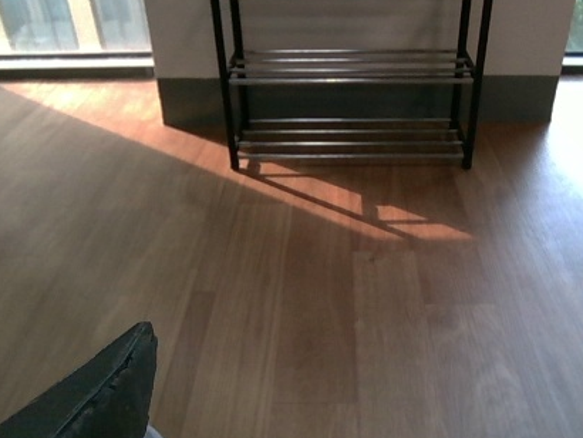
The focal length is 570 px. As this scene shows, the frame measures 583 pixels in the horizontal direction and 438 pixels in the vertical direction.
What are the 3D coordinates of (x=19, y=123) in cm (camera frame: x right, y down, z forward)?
(-68.8, -24.5, 150.2)

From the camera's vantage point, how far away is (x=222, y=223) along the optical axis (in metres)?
1.054

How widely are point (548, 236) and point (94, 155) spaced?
97.9cm

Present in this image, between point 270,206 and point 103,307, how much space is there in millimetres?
364

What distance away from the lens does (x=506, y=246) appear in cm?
94.7

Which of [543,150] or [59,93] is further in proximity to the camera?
[59,93]

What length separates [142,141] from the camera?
1.377m

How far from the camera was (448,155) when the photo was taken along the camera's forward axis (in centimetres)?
123.9

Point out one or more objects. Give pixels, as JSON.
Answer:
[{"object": "rack", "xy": [354, 24]}]

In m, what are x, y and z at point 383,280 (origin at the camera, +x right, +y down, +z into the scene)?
(0.146, 0.098, 0.888)

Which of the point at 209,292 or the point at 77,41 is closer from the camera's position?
the point at 209,292

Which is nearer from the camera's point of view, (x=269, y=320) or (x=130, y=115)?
(x=269, y=320)

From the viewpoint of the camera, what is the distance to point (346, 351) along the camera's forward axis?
2.524 ft

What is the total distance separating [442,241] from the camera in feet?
3.181

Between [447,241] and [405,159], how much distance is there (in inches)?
12.63

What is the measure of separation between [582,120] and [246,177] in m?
0.879

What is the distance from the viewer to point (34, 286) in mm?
926

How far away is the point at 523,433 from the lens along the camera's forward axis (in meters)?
0.642
